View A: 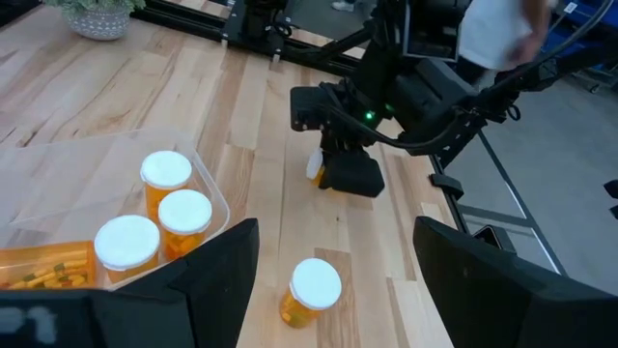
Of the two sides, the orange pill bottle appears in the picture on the left.
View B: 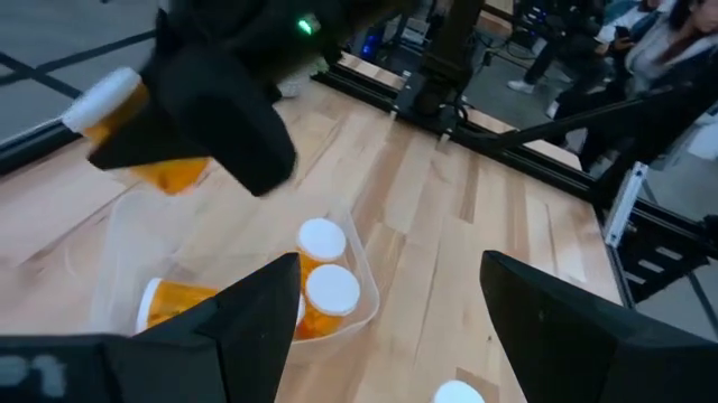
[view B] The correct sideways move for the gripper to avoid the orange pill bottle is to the right.
